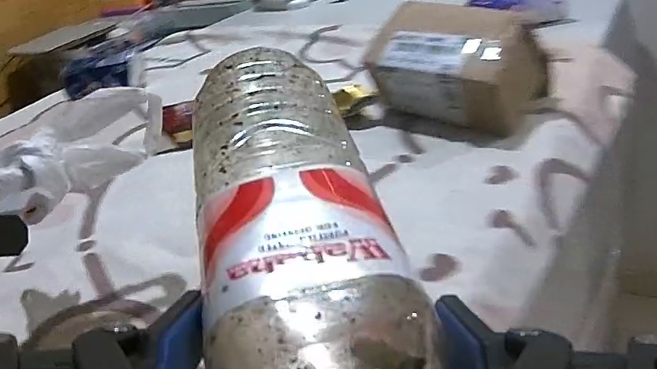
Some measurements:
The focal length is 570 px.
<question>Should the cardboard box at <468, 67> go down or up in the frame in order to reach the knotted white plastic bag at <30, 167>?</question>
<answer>down</answer>
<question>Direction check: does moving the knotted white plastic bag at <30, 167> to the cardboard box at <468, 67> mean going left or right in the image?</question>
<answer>right</answer>
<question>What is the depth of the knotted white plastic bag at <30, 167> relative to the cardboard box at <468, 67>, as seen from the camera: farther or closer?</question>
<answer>closer</answer>
